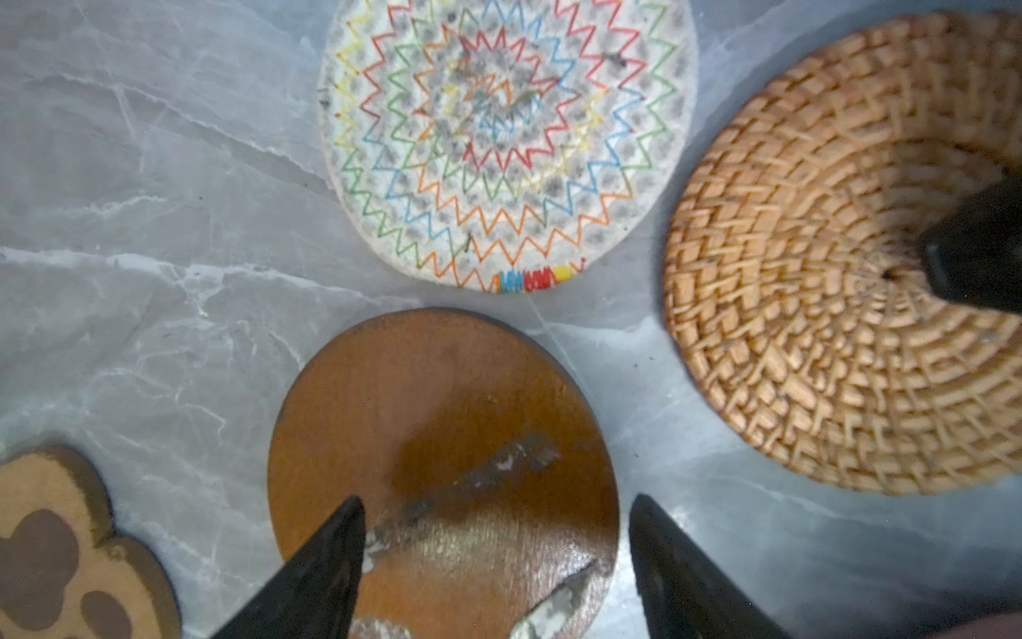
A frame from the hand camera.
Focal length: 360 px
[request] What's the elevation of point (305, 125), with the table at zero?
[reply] 0.0 cm
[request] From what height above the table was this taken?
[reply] 10.7 cm
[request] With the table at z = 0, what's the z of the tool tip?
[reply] 1.8 cm
